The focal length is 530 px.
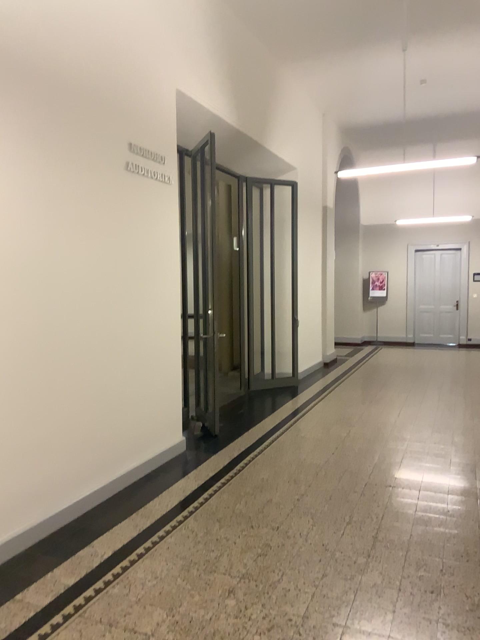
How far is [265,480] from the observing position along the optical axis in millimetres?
4297

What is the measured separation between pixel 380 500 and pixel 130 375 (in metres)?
2.14

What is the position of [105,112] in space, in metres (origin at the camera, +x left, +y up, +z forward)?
(0.99, 1.48, 3.94)

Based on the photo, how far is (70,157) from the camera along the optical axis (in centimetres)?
359

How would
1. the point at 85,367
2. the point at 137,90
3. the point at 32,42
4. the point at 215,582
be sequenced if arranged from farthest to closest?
the point at 137,90, the point at 85,367, the point at 32,42, the point at 215,582

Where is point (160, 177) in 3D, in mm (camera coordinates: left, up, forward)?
(692, 1188, 4664)

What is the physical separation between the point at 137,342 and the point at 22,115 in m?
1.93

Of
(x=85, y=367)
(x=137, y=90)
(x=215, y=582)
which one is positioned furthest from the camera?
(x=137, y=90)

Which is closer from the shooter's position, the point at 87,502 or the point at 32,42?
the point at 32,42

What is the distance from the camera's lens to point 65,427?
3.59m

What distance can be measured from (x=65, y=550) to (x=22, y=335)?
1328mm

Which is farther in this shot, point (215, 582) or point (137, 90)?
point (137, 90)

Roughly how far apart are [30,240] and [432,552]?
3053 mm

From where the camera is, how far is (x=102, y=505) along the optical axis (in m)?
3.91

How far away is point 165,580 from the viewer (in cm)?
287

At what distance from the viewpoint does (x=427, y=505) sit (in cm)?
381

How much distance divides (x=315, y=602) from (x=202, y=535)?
95 centimetres

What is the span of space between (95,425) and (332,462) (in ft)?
6.82

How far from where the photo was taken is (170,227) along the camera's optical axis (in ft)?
15.8

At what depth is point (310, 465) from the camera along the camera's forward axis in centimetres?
461

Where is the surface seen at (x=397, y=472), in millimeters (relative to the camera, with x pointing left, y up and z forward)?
(-1315, -1324, 4414)

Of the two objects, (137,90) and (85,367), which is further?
(137,90)

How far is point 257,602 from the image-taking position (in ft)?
8.75
